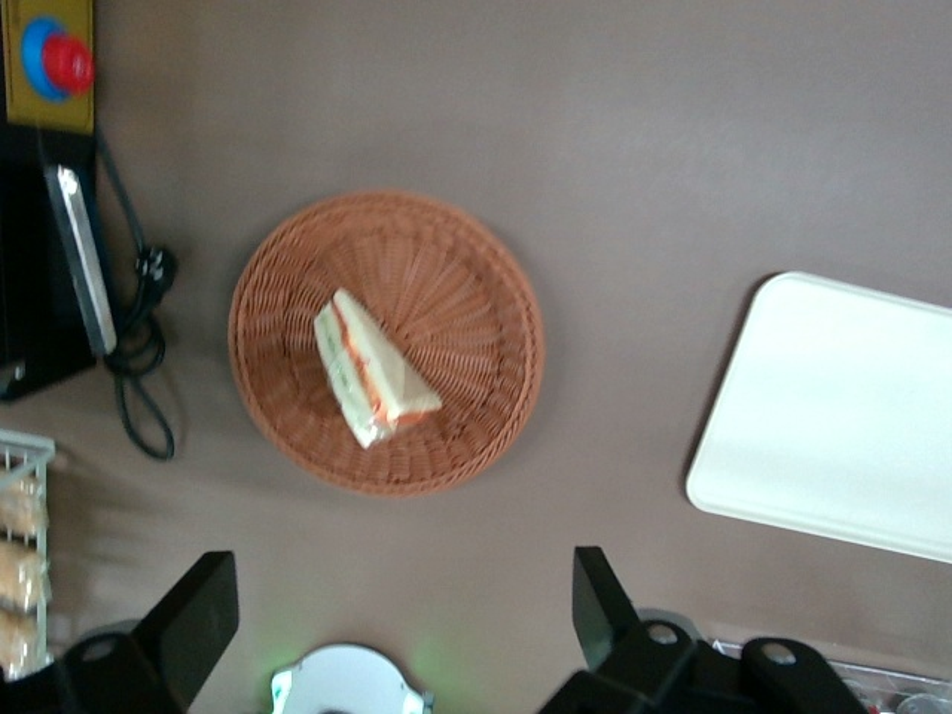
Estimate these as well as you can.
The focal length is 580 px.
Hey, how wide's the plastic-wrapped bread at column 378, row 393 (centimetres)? 7.1 centimetres
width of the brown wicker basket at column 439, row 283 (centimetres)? 28.8 centimetres
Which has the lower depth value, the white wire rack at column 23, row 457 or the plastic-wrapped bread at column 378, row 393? the plastic-wrapped bread
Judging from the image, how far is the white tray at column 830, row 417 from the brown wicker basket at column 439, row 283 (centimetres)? 42.8 centimetres
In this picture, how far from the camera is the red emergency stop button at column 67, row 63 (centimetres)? 45.7 centimetres
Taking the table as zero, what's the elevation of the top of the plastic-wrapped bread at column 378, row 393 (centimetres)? 12.6 centimetres
